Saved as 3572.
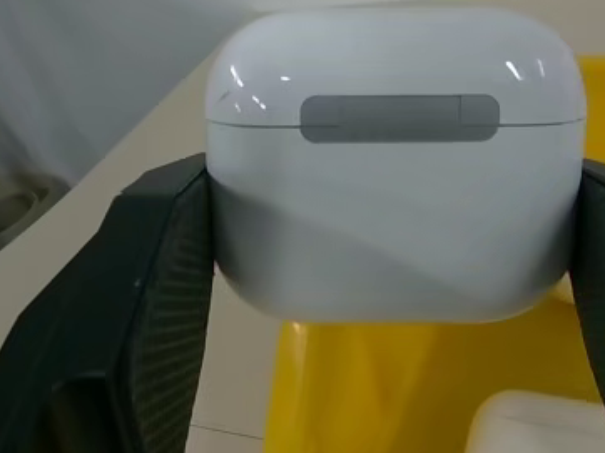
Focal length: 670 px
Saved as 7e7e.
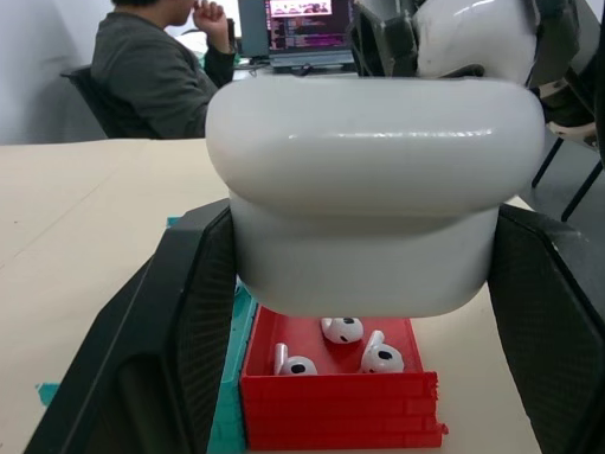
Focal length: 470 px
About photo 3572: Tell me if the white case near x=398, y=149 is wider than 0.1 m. Nope.
